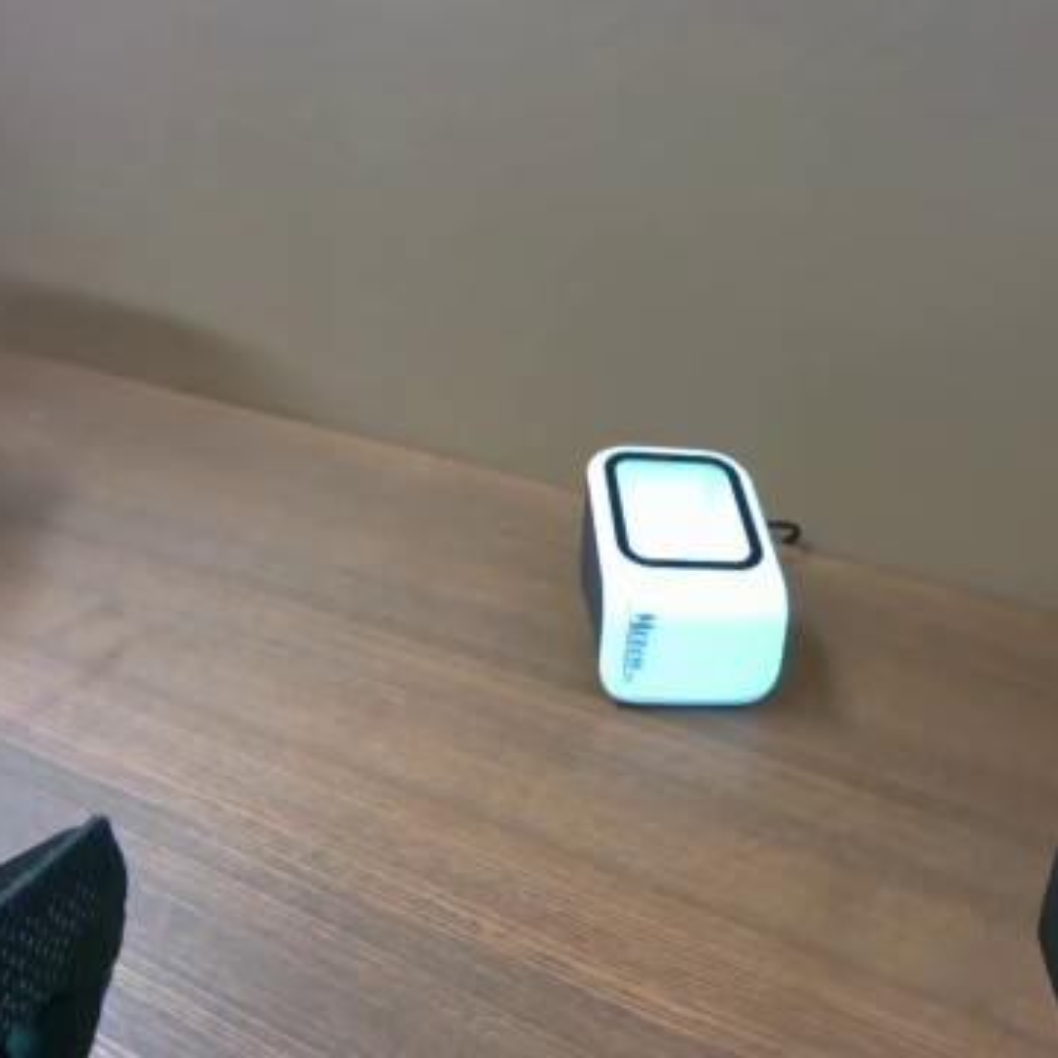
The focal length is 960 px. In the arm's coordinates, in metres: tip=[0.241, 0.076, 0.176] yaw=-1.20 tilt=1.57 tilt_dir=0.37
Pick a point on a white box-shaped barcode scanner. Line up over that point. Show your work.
White box-shaped barcode scanner: at (683, 574)
Where the gripper would land: below the image
Gap right in the image ≈ 0.059 m
Gap up in the image ≈ 0.327 m
Image right, in the arm's axes = (cos(yaw), sin(yaw)) = (cos(-1.20), sin(-1.20)) = (0.362, -0.932)
Image up, in the arm's axes = (-sin(yaw), cos(yaw)) = (0.932, 0.362)
Move = gap right × image right + gap up × image up = 0.059 × (0.362, -0.932) + 0.327 × (0.932, 0.362) = (0.326, 0.063) m
New position = tip + move = (0.241, 0.076) + (0.326, 0.063) = (0.567, 0.139) m
Distance to move = √(0.326² + 0.063²) = 0.332 m
Lined up already (within 0.02 m)? 0.332 ≥ 0.02, so no
